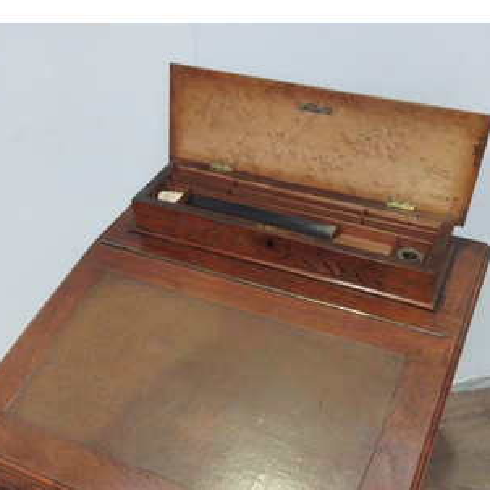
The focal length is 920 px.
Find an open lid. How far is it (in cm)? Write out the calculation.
Location: (329, 139)
Edges: (173, 110), (477, 168)
Size in pixels = sqrt((477 - 173)**2 + (168 - 110)**2) = 309 px
True size ~ 39.1 cm
Depth = focal length * true size / size in pixels = 920 * 39.1 / 309 = 116.4 cm
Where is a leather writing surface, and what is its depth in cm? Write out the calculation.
Location: (215, 403)
Edges: (47, 351), (374, 445)
Size in pixels = sqrt((374 - 47)**2 + (445 - 351)**2) = 340 px
True size ~ 39.1 cm
Depth = focal length * true size / size in pixels = 920 * 39.1 / 340 = 105.8 cm
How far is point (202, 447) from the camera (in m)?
1.021
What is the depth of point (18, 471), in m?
1.037
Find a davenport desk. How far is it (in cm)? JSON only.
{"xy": [238, 372], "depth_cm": 107.4}
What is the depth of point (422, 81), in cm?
132.3
